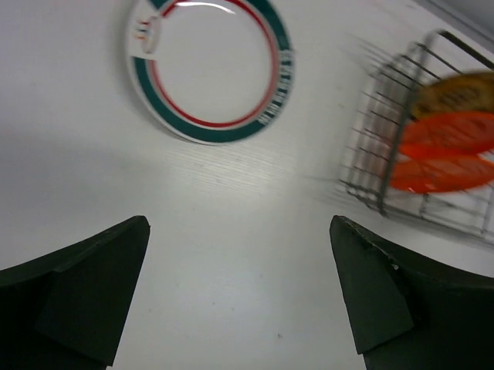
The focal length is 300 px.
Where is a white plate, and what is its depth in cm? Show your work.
Pixel: (212, 69)
Endpoints: (129, 72), (294, 72)
Apparent span = 294 − 129 = 165 px
Real span ≈ 20.5 cm
Depth = focal length × real span / apparent span = 300 × 20.5 / 165 = 37.3 cm
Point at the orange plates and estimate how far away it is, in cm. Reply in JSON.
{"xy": [444, 154], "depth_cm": 43.7}
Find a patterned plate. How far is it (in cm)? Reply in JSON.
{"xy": [455, 92], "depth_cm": 42.1}
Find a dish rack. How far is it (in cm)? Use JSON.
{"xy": [382, 147], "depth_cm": 49.2}
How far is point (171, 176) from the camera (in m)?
0.378
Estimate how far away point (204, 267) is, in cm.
40.8
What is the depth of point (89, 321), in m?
0.096
